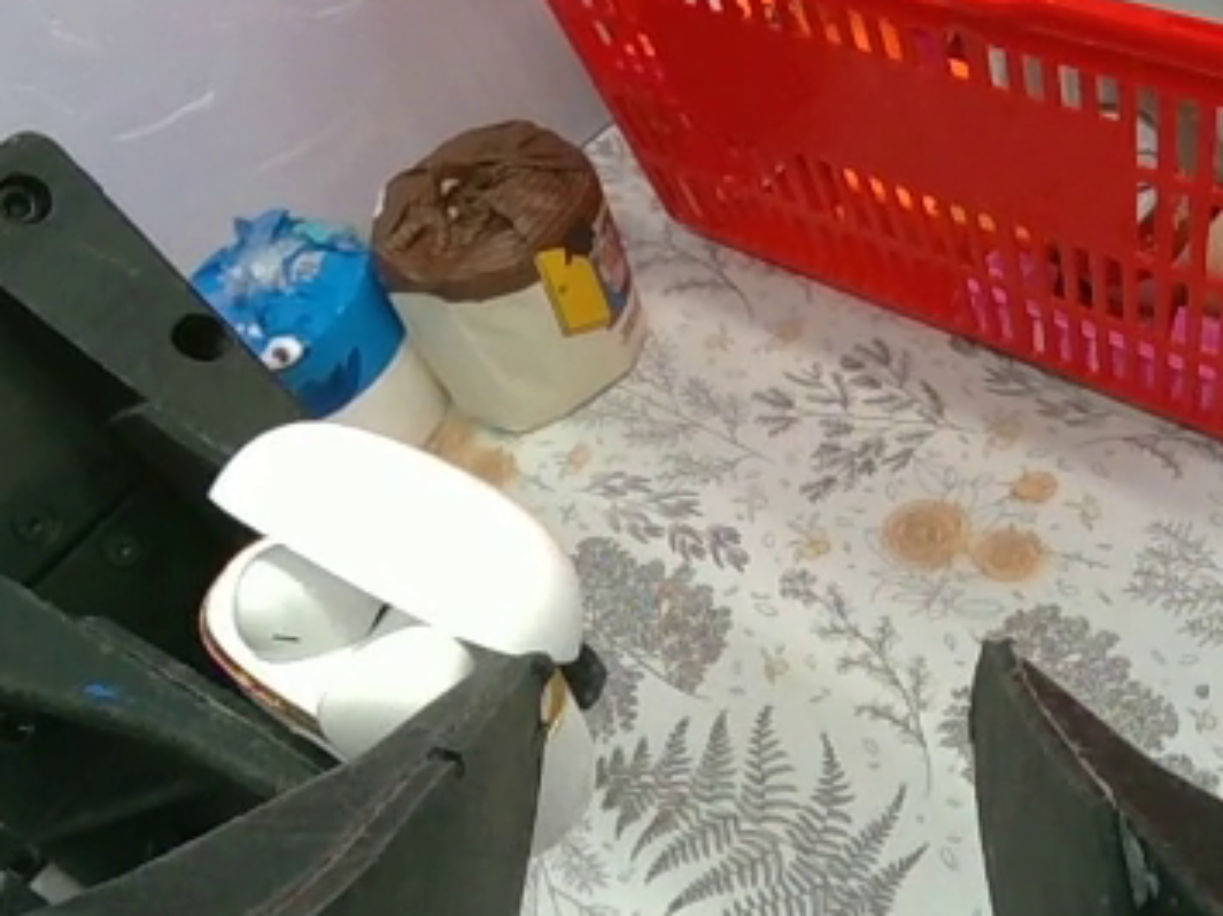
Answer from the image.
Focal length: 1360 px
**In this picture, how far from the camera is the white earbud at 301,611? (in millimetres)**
It's roughly 161 mm from the lens.

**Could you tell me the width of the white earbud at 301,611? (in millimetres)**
Something like 16 mm.

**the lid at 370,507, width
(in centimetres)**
Maybe 1.8 cm.

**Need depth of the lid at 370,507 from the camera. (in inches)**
Roughly 6.2 in.

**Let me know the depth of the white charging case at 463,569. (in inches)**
Roughly 5.9 in from the viewpoint.

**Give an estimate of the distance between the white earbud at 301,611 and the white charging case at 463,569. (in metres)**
Looks like 0.024 m.

